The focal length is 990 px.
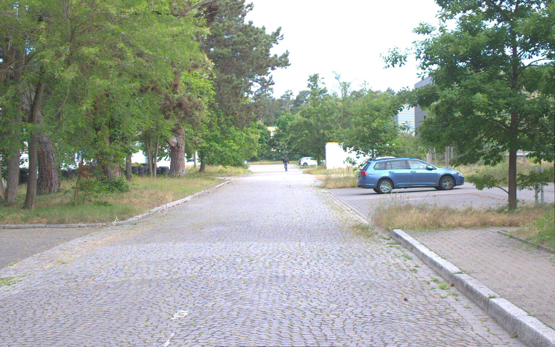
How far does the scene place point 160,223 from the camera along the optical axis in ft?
81.1

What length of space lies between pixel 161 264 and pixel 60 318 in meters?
4.57

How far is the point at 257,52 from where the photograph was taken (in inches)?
2230

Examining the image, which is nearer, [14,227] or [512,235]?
[512,235]

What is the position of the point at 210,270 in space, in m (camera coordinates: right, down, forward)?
(-0.89, 1.36, 13.58)

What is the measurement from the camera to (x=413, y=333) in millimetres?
9020

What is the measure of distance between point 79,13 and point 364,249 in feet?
31.0

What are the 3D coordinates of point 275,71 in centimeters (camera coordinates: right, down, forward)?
(0, -612, 6215)

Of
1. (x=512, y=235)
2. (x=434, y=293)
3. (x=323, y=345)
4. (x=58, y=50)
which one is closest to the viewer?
(x=323, y=345)

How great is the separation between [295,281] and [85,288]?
2614 mm

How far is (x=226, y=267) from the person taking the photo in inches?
541

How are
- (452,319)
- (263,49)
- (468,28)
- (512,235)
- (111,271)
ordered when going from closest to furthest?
(452,319) < (111,271) < (512,235) < (468,28) < (263,49)

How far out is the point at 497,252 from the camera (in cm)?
1467

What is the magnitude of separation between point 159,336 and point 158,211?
838 inches

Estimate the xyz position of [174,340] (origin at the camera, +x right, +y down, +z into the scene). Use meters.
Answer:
(-0.85, 1.43, 8.37)

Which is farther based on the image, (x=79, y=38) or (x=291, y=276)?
(x=79, y=38)

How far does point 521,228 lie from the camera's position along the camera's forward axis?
734 inches

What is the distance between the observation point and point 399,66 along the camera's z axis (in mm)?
21519

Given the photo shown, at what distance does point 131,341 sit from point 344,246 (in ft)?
30.2

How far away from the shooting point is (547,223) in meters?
16.5

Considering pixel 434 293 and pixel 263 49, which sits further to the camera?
pixel 263 49

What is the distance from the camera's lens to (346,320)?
31.4ft

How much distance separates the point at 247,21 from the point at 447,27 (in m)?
45.8
